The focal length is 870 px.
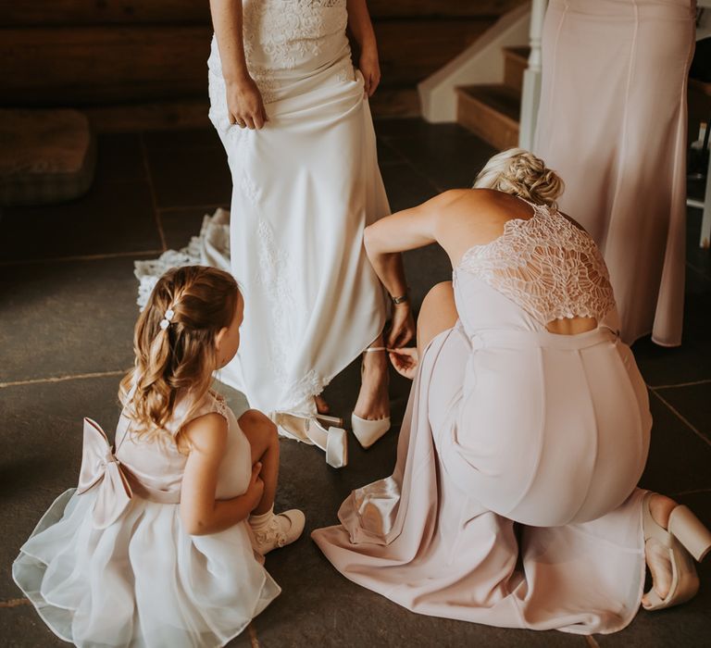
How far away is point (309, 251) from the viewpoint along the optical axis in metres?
2.31

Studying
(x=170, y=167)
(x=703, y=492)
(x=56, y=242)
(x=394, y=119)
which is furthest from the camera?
(x=394, y=119)

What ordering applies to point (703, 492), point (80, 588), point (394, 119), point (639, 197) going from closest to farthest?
point (80, 588)
point (703, 492)
point (639, 197)
point (394, 119)

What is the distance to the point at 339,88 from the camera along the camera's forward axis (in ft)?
7.22

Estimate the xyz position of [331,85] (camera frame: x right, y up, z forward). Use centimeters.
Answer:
(-6, 60, 220)

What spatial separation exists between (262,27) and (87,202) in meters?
2.24

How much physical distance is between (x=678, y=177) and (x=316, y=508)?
1.45 meters

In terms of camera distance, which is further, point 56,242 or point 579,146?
point 56,242

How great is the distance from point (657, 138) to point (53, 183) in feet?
8.82

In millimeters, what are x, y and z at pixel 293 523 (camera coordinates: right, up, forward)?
(-144, -458, 1995)

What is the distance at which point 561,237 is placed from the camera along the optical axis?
1727mm

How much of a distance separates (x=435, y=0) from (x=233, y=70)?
3.08m

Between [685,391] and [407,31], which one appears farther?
[407,31]

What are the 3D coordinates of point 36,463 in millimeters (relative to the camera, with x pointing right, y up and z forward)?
(-818, -357, 2227)

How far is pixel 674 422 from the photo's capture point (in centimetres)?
245

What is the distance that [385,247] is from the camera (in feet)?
6.98

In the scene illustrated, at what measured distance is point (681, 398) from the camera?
101 inches

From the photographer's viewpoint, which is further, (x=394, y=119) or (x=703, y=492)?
(x=394, y=119)

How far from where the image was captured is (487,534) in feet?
5.87

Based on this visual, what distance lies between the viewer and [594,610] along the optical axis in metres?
1.76

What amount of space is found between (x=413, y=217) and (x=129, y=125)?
367cm

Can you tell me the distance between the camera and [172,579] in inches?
66.4

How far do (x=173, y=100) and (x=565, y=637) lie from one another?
4.24m
